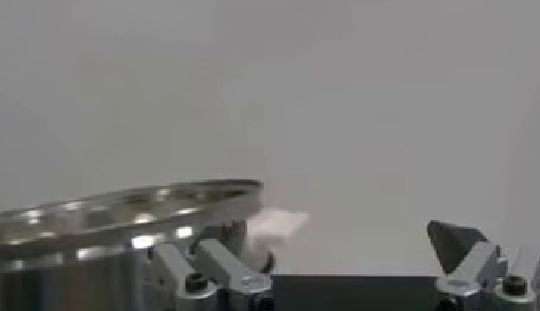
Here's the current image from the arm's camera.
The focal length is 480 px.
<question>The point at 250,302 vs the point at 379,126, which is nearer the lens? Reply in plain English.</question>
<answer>The point at 250,302.</answer>
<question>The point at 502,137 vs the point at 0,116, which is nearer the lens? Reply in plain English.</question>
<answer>The point at 502,137.</answer>
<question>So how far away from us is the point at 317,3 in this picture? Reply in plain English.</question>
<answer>I'd say 59.6 centimeters.</answer>
